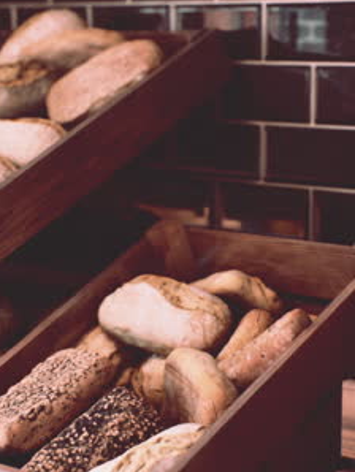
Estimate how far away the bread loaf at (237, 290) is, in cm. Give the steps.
Edges: (195, 280), (278, 311)
Real size ≈ 14.8 cm
Size in the image = √((278 − 195)² + (311 − 280)²) = 89 px
Focal length ≈ 950 px
Distance from the camera = focal length × real size ÷ size in the image = 950 × 14.8 ÷ 89 = 158.0 cm
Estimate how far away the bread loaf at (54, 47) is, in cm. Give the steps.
Edges: (2, 60), (102, 29)
Real size ≈ 19.8 cm
Size in the image = √((102 − 2)² + (60 − 29)²) = 105 px
Distance from the camera = focal length × real size ÷ size in the image = 950 × 19.8 ÷ 105 = 179.1 cm
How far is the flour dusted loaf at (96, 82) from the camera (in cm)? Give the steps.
Edges: (47, 113), (157, 44)
Real size ≈ 22.6 cm
Size in the image = √((157 − 47)² + (113 − 44)²) = 130 px
Distance from the camera = focal length × real size ÷ size in the image = 950 × 22.6 ÷ 130 = 165.2 cm
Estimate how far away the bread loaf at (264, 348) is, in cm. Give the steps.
Edges: (228, 378), (309, 316)
Real size ≈ 15.1 cm
Size in the image = √((309 − 228)² + (378 − 316)²) = 102 px
Distance from the camera = focal length × real size ÷ size in the image = 950 × 15.1 ÷ 102 = 140.6 cm
